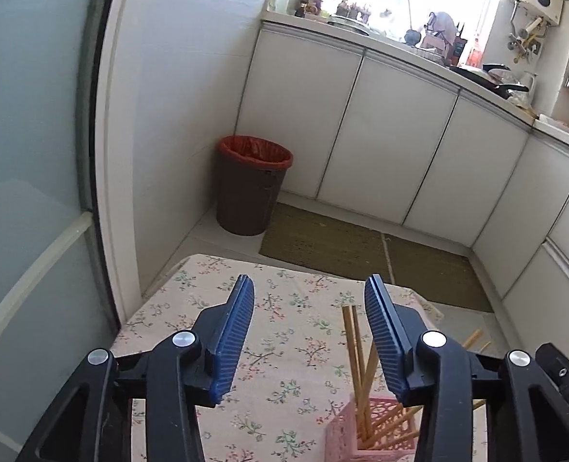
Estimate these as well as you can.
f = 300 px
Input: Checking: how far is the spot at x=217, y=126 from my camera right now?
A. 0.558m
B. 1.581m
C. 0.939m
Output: C. 0.939m
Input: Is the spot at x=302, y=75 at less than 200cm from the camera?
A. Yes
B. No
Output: A. Yes
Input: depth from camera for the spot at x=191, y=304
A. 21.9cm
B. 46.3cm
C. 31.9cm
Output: B. 46.3cm
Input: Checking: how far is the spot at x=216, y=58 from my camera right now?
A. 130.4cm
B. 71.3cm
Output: B. 71.3cm
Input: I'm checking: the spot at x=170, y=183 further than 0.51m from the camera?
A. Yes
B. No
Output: A. Yes
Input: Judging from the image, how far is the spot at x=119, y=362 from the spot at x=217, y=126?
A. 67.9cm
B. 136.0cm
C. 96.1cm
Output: C. 96.1cm
